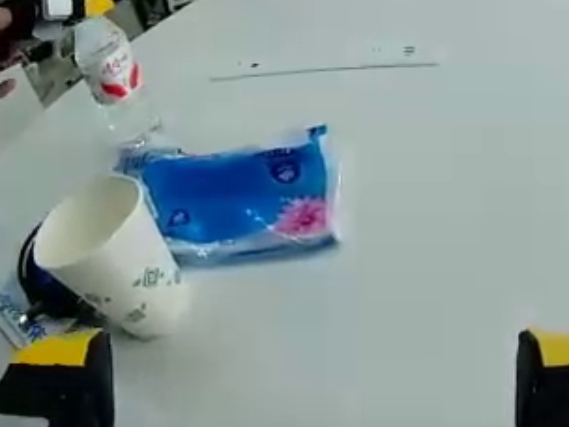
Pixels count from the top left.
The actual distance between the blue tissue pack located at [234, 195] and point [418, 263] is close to 13.5 cm.
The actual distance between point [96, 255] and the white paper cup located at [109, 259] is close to 0.8 cm.
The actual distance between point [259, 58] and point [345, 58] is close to 13.1 cm.
